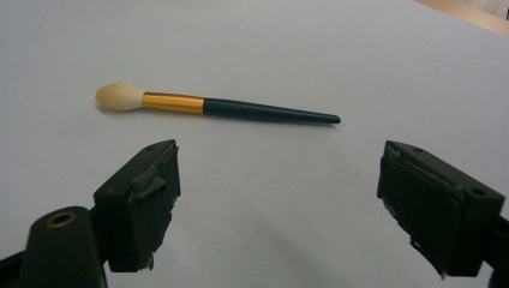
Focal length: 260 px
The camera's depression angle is 55 degrees.
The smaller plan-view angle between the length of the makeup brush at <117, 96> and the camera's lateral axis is 1 degree.
